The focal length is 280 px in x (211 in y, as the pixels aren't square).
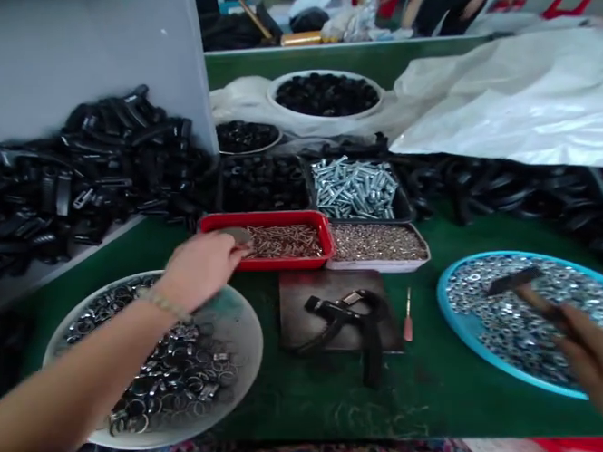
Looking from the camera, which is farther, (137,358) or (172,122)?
(172,122)

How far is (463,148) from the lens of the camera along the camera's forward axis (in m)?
0.54

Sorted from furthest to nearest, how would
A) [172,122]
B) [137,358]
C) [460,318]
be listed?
[172,122] → [460,318] → [137,358]

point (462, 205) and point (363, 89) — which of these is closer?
point (462, 205)

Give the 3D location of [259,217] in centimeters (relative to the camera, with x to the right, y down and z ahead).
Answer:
(-7.3, -1.7, 46.2)

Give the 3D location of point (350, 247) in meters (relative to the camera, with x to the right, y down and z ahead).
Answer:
(0.072, 0.049, 0.477)

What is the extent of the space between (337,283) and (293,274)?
0.07 metres

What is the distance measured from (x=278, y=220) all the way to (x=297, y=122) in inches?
16.00

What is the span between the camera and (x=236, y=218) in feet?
1.48

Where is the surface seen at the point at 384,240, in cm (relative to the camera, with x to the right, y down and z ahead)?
(12.8, 3.6, 49.6)

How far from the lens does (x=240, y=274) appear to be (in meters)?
0.44

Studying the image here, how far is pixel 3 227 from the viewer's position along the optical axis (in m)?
0.35

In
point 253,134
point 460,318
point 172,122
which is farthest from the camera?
point 253,134

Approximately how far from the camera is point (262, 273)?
43.3 centimetres

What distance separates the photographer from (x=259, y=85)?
2.564 ft

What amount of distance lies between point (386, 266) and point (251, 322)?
232 millimetres

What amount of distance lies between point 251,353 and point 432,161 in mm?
575

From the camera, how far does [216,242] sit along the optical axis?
268mm

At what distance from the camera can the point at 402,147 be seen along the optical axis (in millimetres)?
594

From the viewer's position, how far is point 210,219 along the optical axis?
0.44 meters

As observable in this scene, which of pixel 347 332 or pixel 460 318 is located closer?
pixel 347 332

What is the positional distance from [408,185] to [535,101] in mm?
191

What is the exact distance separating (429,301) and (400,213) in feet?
0.68
